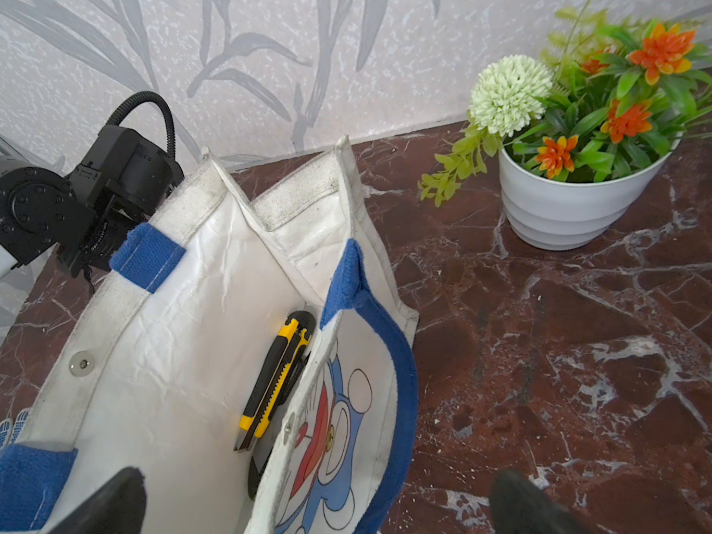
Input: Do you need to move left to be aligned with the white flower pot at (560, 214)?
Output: No
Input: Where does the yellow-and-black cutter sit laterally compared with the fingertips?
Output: 38 millimetres left
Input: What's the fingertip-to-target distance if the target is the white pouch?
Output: Around 226 millimetres
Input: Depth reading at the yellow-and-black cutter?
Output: Around 392 millimetres
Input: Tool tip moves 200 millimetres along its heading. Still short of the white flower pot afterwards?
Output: Yes
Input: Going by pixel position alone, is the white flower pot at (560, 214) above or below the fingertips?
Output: Above
